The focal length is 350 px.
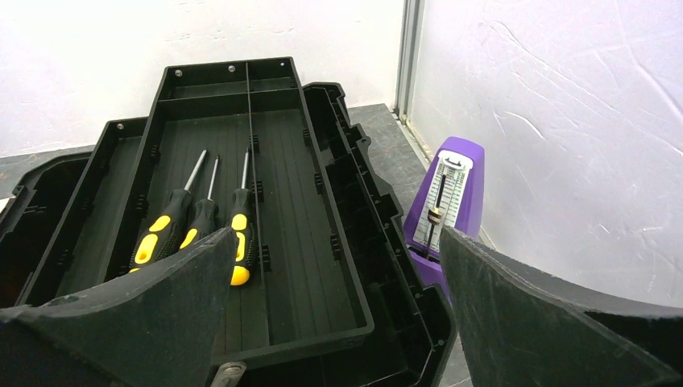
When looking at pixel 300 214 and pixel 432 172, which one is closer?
pixel 300 214

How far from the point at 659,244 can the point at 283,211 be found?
0.32m

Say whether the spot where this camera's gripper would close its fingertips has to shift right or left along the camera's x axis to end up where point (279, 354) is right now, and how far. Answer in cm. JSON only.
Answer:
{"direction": "left", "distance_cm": 3.0}

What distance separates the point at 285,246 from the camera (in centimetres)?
25.9

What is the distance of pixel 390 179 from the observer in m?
0.60

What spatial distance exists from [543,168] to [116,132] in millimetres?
537

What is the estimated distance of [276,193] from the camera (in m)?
0.30

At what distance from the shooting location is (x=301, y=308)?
225 millimetres

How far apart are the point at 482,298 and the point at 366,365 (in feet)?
0.70

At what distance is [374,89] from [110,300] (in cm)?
74.6

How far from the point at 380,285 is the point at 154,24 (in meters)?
0.58

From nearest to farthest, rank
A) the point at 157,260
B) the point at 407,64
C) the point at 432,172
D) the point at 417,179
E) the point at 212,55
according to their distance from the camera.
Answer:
the point at 157,260 → the point at 432,172 → the point at 417,179 → the point at 212,55 → the point at 407,64

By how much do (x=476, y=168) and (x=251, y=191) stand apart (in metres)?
0.21

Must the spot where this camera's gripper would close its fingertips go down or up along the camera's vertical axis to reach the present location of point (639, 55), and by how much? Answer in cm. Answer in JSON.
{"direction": "up", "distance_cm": 13.0}

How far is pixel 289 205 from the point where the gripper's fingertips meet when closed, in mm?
146

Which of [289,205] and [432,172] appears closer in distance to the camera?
[289,205]

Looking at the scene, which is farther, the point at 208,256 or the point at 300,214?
the point at 300,214

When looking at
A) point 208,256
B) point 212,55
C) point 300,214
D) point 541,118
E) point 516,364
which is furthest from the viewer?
point 212,55

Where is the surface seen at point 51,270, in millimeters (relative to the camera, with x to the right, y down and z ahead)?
(-243, 63, 290)

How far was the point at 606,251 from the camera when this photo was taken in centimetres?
34.4

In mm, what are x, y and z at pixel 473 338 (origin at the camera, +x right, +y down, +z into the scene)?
(43, 46, 112)

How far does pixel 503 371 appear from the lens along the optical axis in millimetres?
92

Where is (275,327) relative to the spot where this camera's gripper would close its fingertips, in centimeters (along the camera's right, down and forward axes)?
(-3.8, 6.5, 6.5)

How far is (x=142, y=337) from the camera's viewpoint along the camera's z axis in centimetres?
8.0

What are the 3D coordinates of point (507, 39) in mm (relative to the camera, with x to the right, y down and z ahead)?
(208, -192, 429)

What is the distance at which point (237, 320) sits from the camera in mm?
217

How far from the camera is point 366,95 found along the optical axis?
77.0 cm
